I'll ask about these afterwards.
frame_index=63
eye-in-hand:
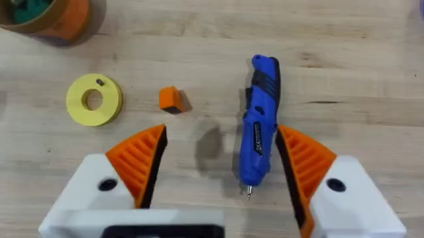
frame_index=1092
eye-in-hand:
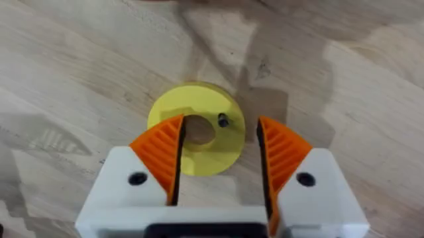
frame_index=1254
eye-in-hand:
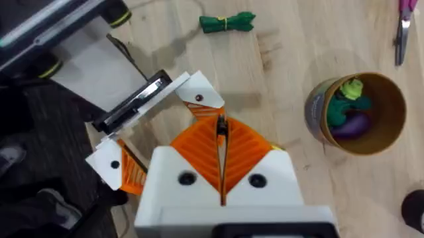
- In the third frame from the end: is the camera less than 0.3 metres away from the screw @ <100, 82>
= No
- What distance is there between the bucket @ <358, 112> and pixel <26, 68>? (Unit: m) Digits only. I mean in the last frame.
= 0.501
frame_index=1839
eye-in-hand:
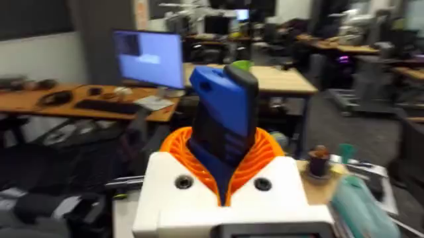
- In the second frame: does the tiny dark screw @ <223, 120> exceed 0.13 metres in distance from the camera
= Yes
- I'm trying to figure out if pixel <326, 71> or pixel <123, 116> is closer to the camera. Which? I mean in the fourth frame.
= pixel <123, 116>
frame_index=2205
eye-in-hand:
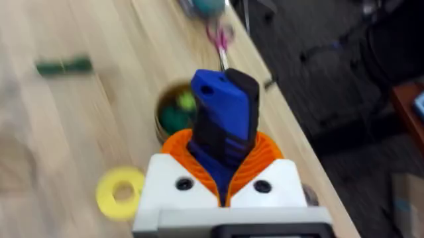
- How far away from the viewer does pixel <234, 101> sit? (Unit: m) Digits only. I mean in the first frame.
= 0.422
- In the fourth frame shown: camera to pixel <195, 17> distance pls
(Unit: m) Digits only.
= 5.368
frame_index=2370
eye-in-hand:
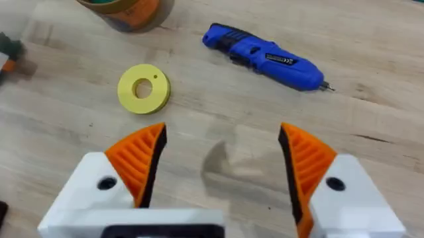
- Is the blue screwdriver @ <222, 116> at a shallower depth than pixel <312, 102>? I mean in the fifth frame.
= Yes
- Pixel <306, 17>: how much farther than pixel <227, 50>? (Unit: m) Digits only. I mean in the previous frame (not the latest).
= 1.805
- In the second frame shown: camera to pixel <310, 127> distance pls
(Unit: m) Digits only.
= 0.227
